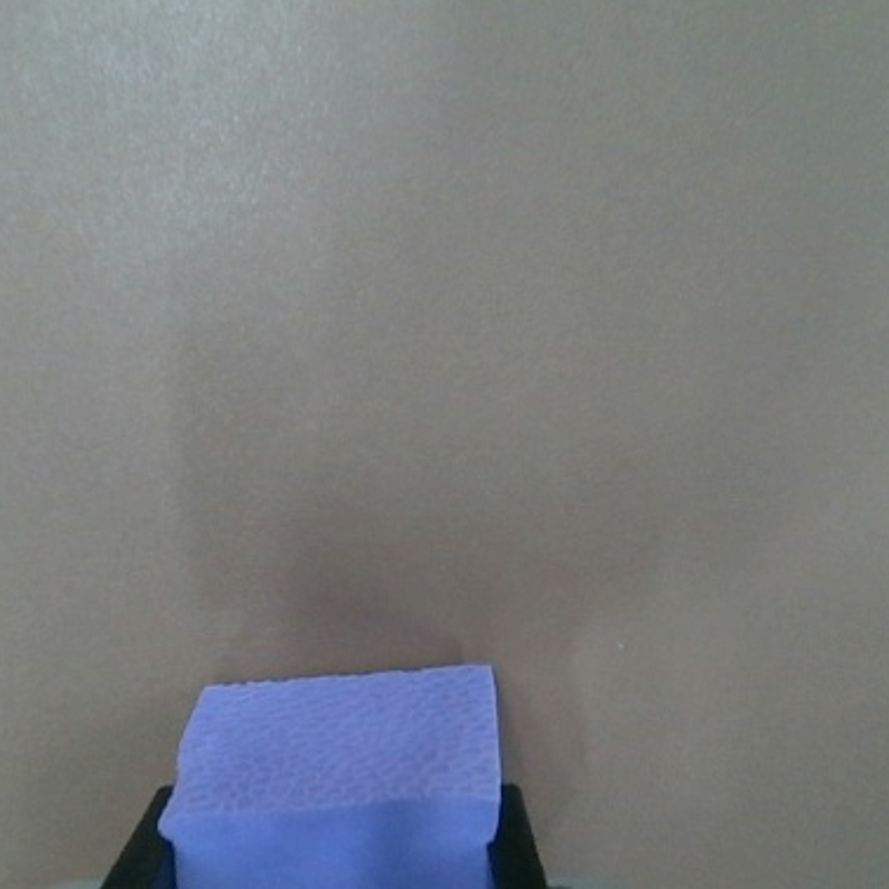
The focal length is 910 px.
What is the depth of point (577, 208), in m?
0.179
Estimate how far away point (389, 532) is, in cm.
19.1
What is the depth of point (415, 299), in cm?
18.2
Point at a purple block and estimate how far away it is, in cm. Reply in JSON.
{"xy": [332, 810], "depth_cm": 13.1}
